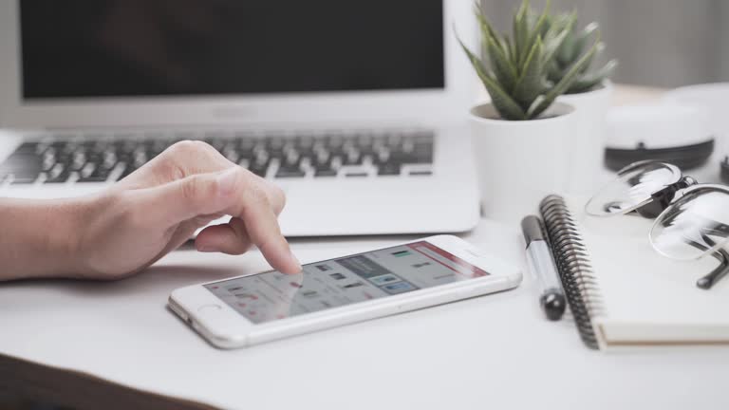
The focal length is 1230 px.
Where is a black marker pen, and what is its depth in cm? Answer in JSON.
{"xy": [543, 269], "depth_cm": 52.7}
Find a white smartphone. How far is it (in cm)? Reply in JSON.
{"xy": [340, 292], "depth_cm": 51.6}
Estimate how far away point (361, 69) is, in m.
0.743
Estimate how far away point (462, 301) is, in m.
0.521
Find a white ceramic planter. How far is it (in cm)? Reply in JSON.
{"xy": [519, 159], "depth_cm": 61.8}
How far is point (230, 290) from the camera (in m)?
0.522
